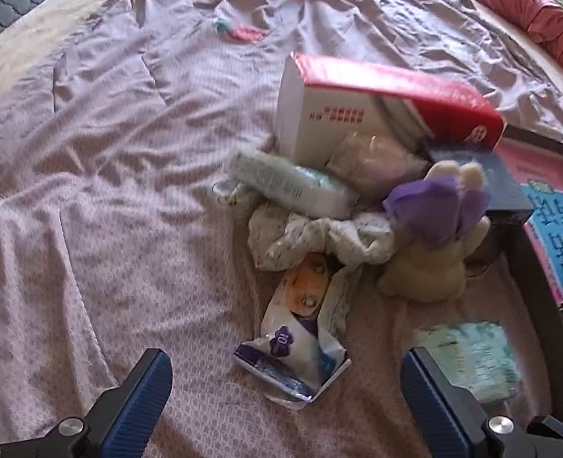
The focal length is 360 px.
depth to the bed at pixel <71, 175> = 246 millimeters.
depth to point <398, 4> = 631 millimeters.
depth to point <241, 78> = 357 millimeters.
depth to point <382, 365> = 192 millimeters.
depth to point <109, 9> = 420 millimeters.
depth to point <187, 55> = 368 millimeters.
